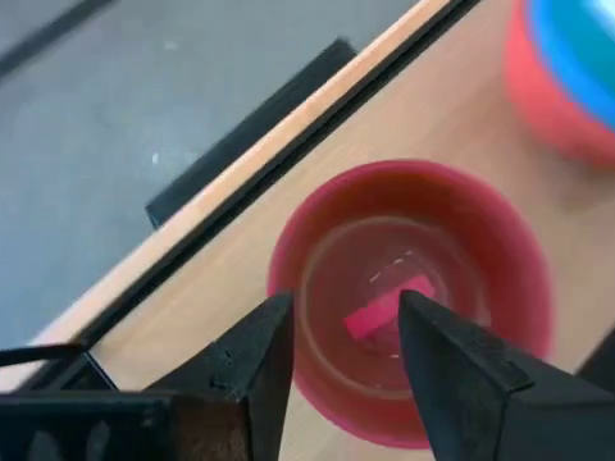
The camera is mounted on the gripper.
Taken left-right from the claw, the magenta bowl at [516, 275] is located 0.081 metres to the right.
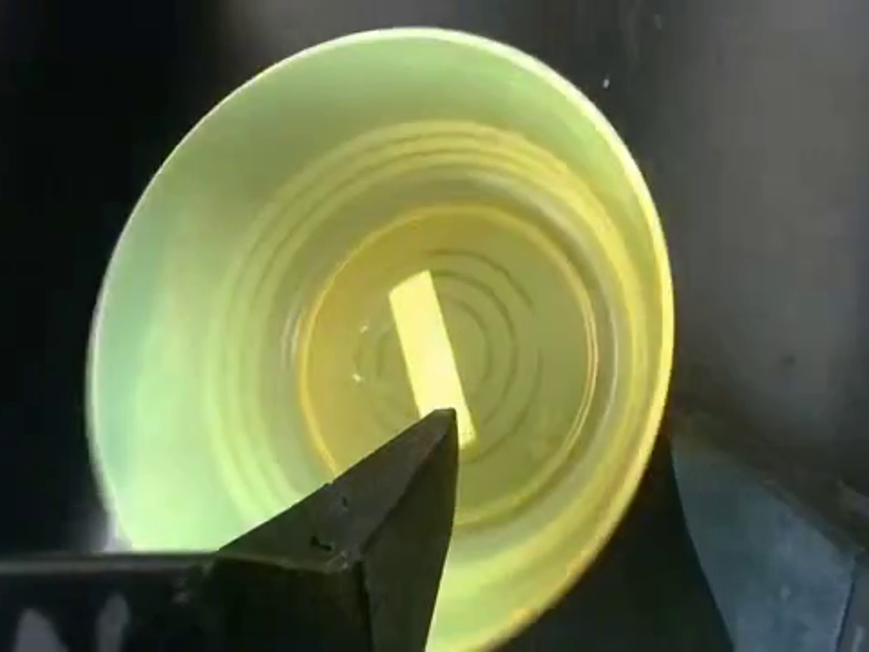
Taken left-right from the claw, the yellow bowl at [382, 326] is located 0.045 metres to the left.
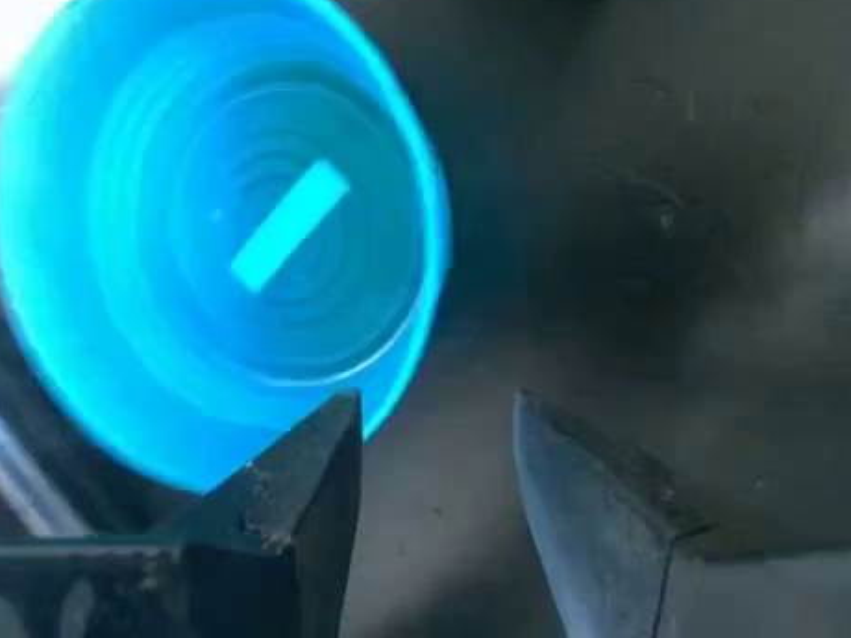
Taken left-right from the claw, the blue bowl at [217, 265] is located 0.064 metres to the left.
